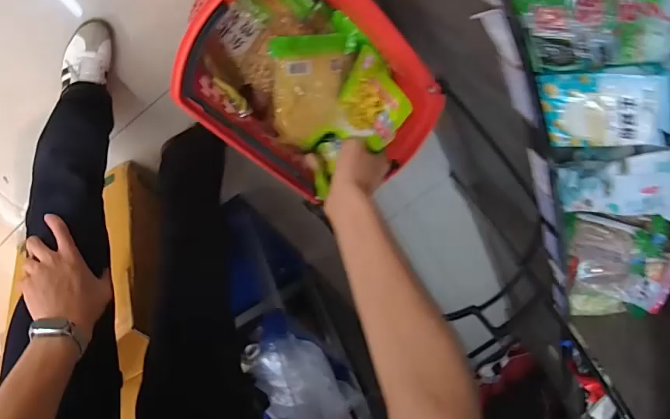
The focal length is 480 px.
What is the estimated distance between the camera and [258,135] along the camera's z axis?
0.825m

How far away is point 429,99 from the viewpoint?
84.7cm

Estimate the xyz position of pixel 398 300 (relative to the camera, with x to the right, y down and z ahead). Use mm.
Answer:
(60, 84, 436)

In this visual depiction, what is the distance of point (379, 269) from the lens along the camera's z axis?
467mm

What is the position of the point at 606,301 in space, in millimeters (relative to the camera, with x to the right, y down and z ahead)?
(651, 213, 983)

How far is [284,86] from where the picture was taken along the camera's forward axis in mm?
803

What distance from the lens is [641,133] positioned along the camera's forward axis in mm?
564

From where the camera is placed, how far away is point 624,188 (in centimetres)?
68.3

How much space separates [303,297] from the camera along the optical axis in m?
1.423

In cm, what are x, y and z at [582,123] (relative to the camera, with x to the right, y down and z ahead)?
(34.3, -11.3, 58.3)

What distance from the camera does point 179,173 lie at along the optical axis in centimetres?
98.3

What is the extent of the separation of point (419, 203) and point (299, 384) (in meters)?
0.800

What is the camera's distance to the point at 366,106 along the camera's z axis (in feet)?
2.119
